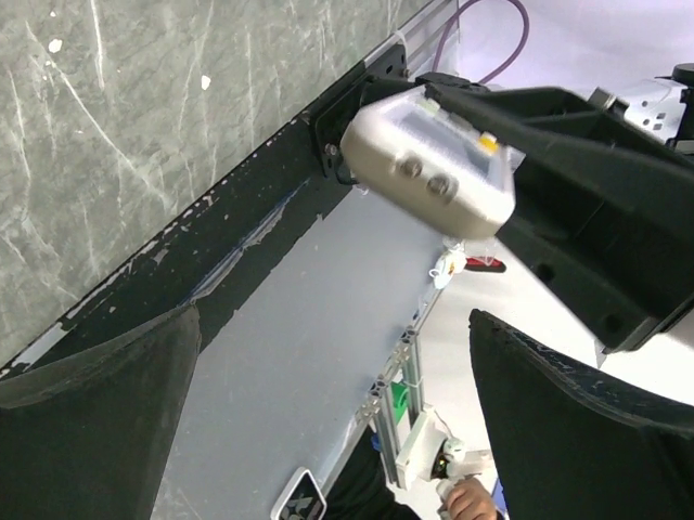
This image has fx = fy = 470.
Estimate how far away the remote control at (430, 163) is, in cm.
12.1
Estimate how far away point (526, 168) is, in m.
0.23
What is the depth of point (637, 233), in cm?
18.5
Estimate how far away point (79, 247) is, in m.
0.29
